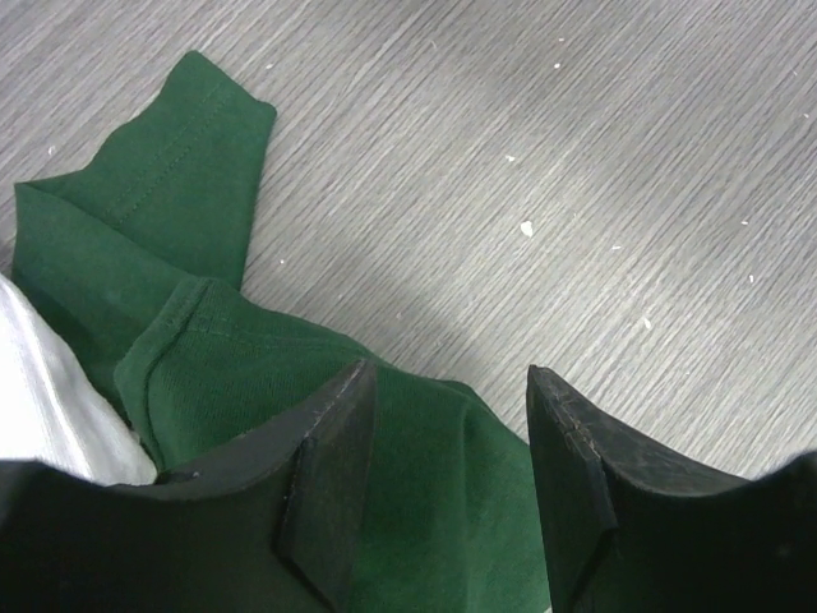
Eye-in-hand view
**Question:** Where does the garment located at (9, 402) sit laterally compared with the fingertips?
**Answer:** Left by 0.110 meters

